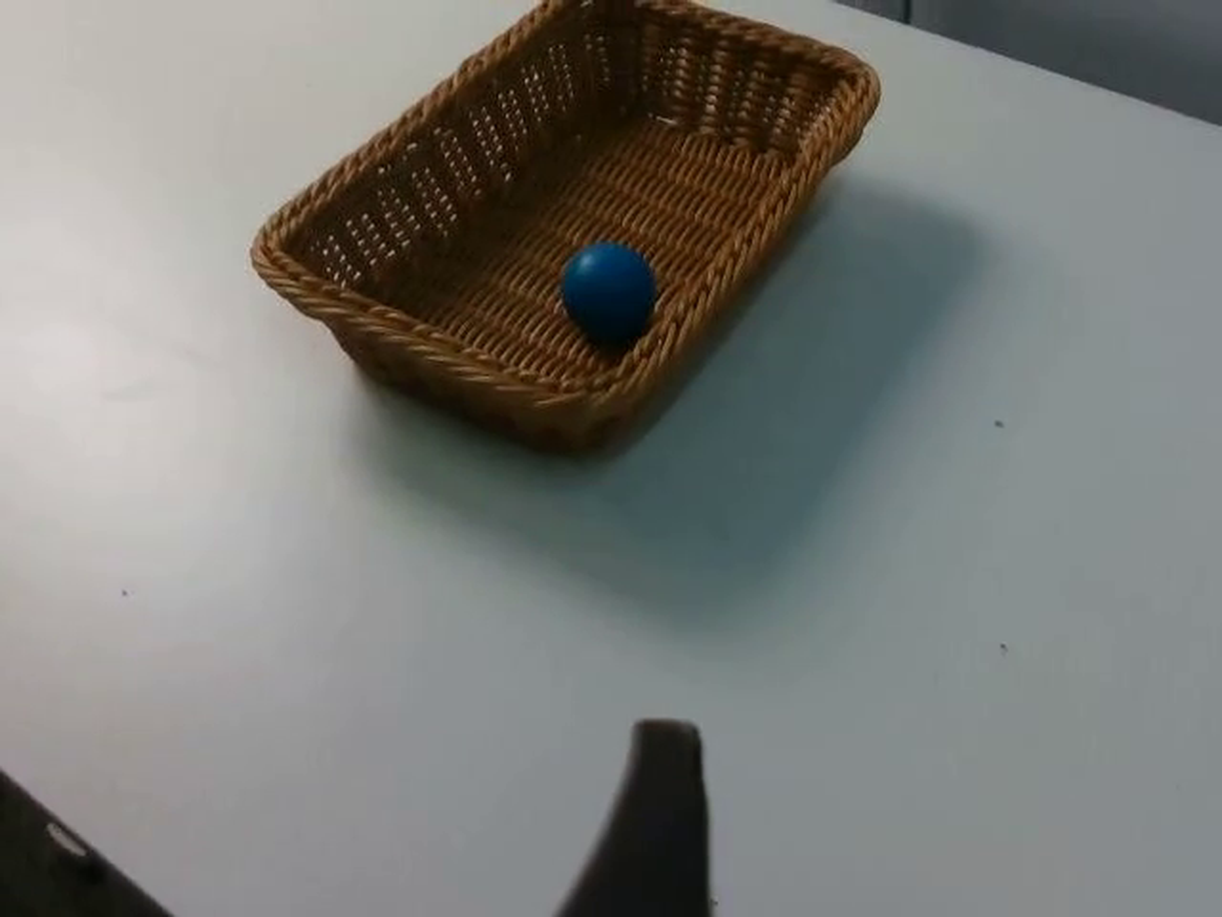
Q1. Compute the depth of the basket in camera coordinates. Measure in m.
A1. 0.482 m

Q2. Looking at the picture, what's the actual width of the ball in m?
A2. 0.044 m

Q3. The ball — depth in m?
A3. 0.535 m

